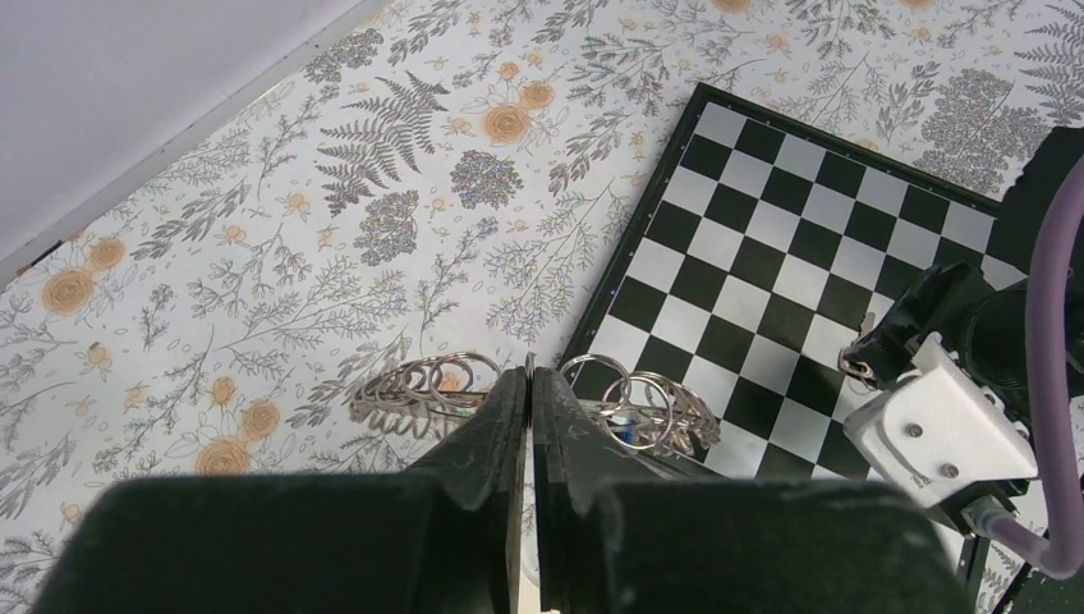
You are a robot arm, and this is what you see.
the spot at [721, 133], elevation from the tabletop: 0.8 inches
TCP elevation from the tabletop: 10.6 inches
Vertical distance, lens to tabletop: 16.5 inches
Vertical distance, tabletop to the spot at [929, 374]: 8.1 inches
